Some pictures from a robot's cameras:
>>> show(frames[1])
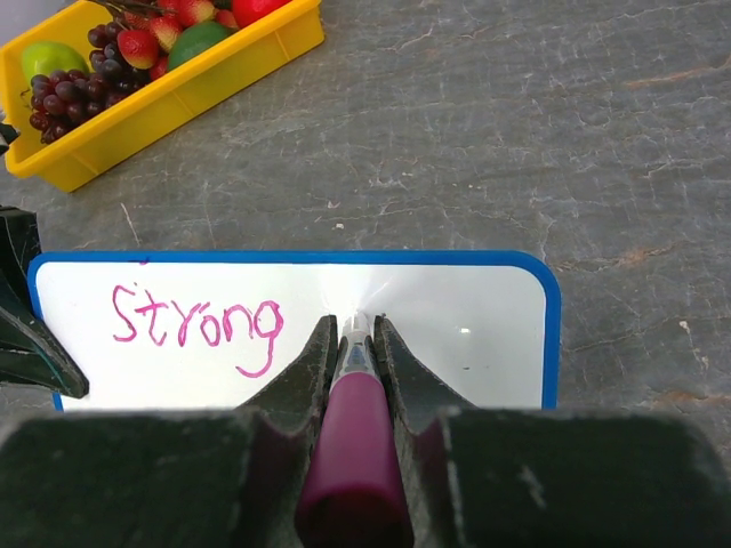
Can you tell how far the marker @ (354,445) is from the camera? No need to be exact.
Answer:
About 71 mm
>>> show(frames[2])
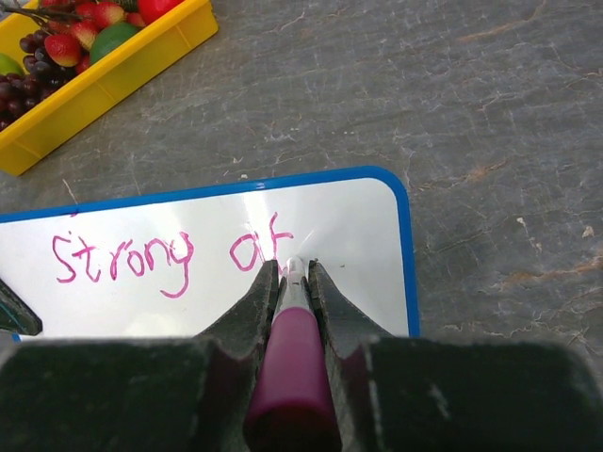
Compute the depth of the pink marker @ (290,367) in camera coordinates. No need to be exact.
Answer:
About 73 mm
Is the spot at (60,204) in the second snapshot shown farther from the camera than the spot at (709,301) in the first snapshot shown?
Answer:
Yes
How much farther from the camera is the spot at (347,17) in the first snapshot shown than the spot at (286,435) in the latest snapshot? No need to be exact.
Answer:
450 mm
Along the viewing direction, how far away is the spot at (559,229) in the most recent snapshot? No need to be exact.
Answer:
About 299 mm
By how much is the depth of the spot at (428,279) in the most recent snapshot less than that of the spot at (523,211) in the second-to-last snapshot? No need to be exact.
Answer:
50 mm
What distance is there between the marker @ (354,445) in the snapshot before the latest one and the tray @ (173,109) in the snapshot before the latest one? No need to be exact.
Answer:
About 501 mm
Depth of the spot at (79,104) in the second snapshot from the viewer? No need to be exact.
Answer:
About 466 mm
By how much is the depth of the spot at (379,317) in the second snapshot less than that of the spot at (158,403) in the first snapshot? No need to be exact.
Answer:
55 mm
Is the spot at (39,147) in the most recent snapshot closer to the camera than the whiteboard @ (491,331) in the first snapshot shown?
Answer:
No
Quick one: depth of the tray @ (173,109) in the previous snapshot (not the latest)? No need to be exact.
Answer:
About 479 mm
